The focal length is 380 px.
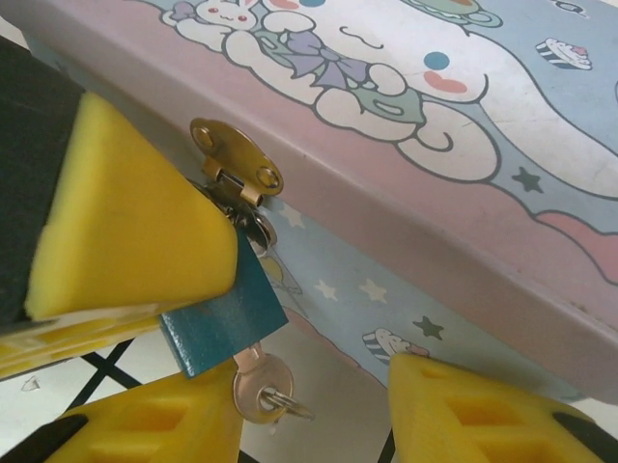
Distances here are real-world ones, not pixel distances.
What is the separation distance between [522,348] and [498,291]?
1.3 centimetres

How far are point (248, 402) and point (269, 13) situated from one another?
0.09m

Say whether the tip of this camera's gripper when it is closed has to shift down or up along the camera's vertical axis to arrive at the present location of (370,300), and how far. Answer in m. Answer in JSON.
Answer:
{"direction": "up", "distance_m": 0.020}

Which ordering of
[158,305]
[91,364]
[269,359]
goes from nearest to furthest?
[158,305]
[269,359]
[91,364]

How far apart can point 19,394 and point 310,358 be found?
0.330 feet

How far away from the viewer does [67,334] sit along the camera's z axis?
56 millimetres

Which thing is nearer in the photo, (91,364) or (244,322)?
(244,322)

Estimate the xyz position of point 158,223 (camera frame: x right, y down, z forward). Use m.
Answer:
(-0.024, -0.002, 0.061)

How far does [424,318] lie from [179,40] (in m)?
0.08

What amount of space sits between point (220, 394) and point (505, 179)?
6.6cm

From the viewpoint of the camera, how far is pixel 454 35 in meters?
0.09

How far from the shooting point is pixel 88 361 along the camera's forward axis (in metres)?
0.14

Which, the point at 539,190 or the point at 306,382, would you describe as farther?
the point at 306,382

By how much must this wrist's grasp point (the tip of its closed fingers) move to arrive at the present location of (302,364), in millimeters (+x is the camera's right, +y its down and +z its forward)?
(-4, 13, 46)

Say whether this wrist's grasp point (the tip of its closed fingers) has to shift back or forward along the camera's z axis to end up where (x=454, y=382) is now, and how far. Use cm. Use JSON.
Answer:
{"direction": "back", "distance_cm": 1.9}

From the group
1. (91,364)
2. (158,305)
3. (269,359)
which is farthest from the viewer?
(91,364)

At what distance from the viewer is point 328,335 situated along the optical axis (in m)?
0.12

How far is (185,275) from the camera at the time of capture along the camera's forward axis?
0.06 meters

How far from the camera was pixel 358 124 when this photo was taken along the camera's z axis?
70 millimetres

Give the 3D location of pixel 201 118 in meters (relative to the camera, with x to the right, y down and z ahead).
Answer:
(-0.021, -0.023, 0.075)

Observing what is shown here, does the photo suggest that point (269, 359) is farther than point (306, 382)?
No

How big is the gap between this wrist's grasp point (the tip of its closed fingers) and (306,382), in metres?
0.05

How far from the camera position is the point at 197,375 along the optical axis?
7.9cm

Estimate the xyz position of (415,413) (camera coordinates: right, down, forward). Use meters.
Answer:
(0.020, 0.033, 0.071)

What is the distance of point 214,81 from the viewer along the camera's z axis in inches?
2.85

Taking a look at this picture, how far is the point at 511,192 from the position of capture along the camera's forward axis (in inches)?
2.56
